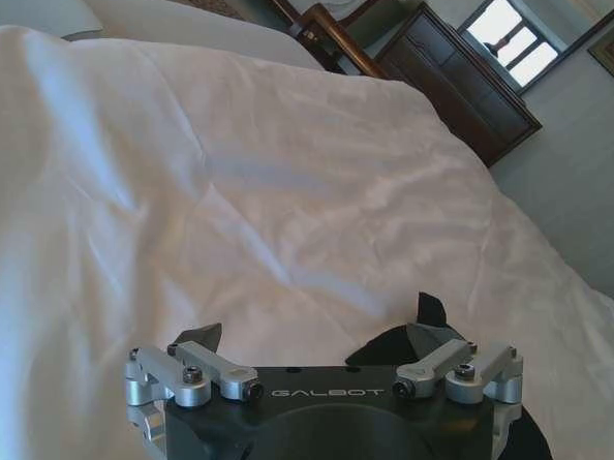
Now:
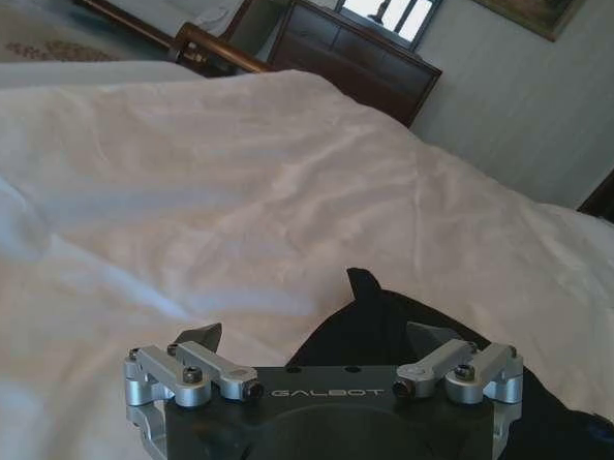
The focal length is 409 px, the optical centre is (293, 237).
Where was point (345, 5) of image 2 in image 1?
[469, 29]
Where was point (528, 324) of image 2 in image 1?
[550, 397]
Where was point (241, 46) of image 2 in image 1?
[354, 35]
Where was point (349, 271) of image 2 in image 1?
[420, 294]
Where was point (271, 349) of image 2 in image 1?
[347, 335]
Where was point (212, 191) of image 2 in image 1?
[323, 184]
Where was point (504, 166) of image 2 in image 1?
[567, 240]
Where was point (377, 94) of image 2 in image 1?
[468, 126]
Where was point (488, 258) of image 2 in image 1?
[531, 325]
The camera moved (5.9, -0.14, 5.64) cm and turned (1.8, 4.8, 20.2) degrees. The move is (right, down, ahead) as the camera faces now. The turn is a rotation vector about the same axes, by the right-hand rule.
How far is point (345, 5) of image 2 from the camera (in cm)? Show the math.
Match in image 1: (469, 29)
Lens distortion: small
Without the rotation = (469, 29) rotated by (-1.8, -4.8, -20.2) degrees = (352, 9)
Disparity in x = 352 - 345 = 7 px, too small to triangulate
Depth ≈ 304.3 cm
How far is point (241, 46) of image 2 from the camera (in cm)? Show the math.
Match in image 1: (354, 35)
Lens distortion: small
Without the rotation = (354, 35) rotated by (-1.8, -4.8, -20.2) degrees = (250, 48)
Disparity in x = 250 - 241 = 9 px, too small to triangulate
Depth ≈ 283.7 cm
